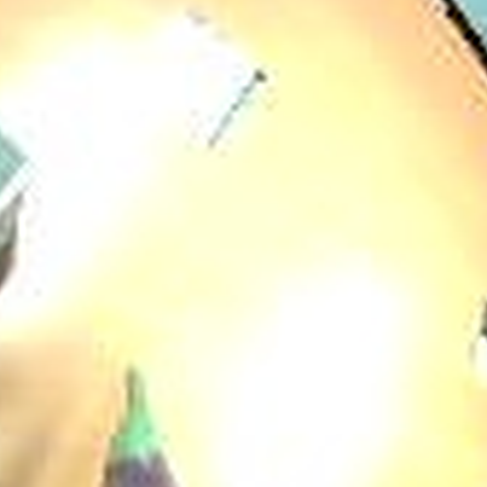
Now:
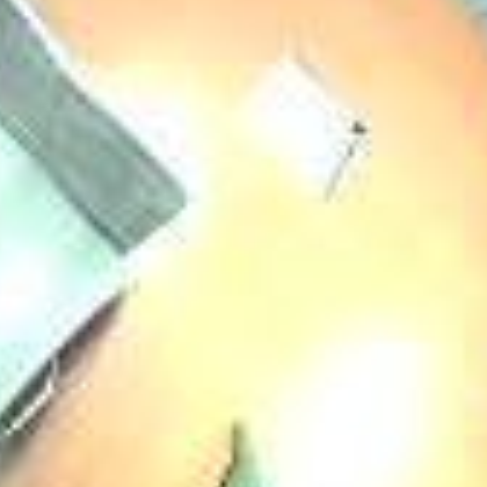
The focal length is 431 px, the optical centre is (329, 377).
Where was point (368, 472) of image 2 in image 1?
[280, 414]
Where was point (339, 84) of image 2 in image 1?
[238, 35]
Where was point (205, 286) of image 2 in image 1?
[96, 240]
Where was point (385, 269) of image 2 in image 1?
[292, 212]
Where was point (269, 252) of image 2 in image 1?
[161, 202]
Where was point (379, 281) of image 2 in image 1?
[285, 224]
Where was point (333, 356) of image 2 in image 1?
[234, 300]
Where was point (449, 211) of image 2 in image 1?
[367, 152]
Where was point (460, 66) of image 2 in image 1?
[386, 8]
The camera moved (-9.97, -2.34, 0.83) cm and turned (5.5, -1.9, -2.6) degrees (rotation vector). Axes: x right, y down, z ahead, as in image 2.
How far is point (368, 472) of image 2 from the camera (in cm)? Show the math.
In image 1: (280, 414)
Lens distortion: small
Corrected for the turn = (280, 414) rotated by (-5.5, 1.9, 2.6) degrees = (291, 454)
Parallax in x = 291 - 368 = -77 px
Pixels from centre = 291 - 329 = -38 px
Depth = (focal length * move right - pixels from centre * move ahead) / parallax = (431 * (-9.97) - (-38) * 0.83) / (-77) = (-4297.07 - (-31.54)) / (-77) = -4265.53 / (-77) = 55.4 cm
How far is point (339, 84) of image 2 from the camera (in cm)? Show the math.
In image 1: (238, 35)
Lens distortion: too large to triangulate
Estimated depth ≈ 53.4 cm
